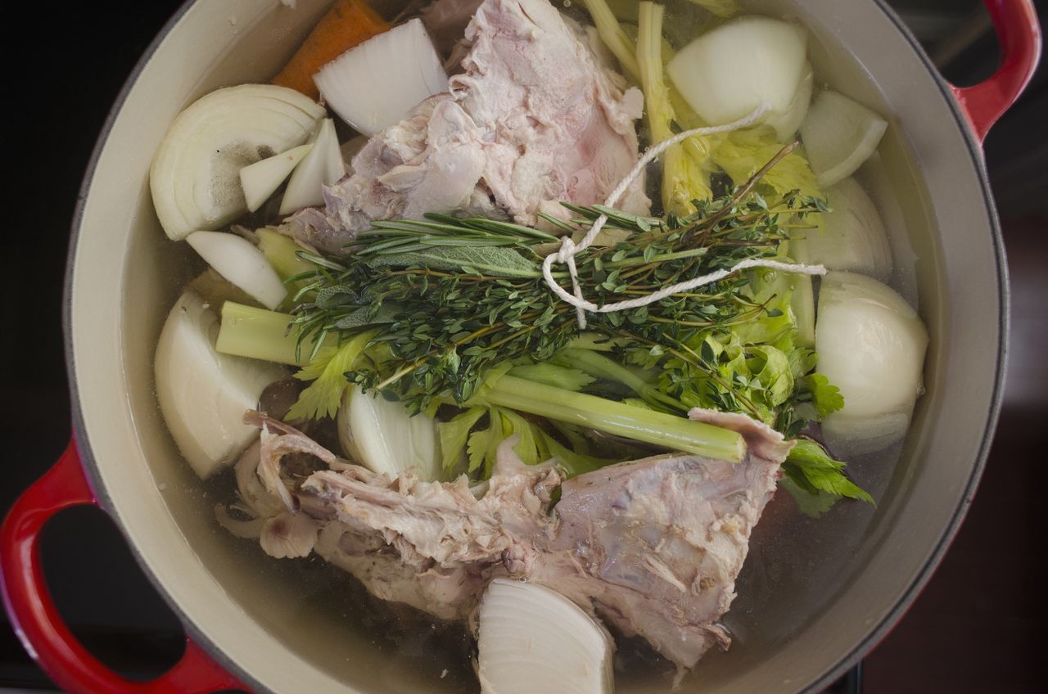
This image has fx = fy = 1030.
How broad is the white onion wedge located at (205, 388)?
44 millimeters

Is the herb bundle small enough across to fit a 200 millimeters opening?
Yes

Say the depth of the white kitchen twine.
309 millimeters

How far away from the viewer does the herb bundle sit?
322 millimeters

